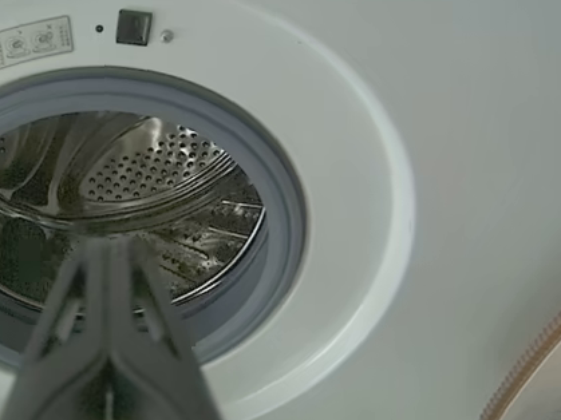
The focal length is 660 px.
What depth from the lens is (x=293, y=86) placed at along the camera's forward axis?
478 millimetres

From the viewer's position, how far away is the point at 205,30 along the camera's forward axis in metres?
0.436

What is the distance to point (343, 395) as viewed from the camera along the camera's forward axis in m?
0.678

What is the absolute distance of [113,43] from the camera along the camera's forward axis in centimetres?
42.8

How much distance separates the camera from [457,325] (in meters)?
0.645

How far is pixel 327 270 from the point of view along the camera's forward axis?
59.4cm

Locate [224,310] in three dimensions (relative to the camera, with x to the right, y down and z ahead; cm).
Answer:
(-5.3, 9.4, 63.0)

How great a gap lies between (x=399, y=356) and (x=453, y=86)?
27.7cm

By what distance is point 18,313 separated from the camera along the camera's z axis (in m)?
0.619

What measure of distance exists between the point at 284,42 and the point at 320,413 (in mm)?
397

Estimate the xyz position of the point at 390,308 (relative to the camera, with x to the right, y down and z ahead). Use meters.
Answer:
(0.089, 0.084, 0.610)

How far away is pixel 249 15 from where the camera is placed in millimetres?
435

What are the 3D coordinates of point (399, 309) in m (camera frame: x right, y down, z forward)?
(0.098, 0.086, 0.615)

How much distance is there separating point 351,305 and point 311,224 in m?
0.105

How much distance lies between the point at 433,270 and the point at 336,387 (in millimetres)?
159

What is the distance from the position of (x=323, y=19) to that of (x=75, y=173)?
0.566m

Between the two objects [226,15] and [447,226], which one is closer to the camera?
[226,15]

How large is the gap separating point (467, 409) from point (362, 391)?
121 mm

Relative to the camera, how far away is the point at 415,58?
46.7 centimetres
